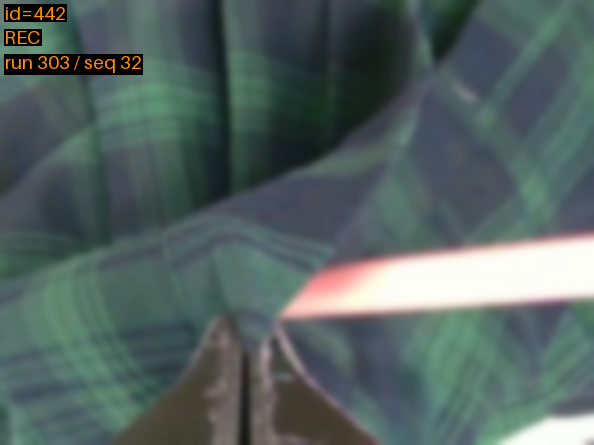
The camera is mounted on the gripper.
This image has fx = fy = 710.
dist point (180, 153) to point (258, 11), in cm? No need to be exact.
about 8 cm

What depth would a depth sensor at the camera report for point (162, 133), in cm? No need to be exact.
about 33 cm

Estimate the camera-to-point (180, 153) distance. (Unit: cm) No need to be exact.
about 33 cm

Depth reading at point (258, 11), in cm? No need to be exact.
about 36 cm

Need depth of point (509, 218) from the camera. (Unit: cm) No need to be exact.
about 33 cm

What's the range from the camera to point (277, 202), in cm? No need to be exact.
about 18 cm

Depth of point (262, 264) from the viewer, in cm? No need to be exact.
about 15 cm

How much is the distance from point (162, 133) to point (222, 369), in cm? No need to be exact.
about 24 cm

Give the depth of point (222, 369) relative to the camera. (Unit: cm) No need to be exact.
about 11 cm

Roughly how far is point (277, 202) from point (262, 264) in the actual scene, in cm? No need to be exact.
about 3 cm

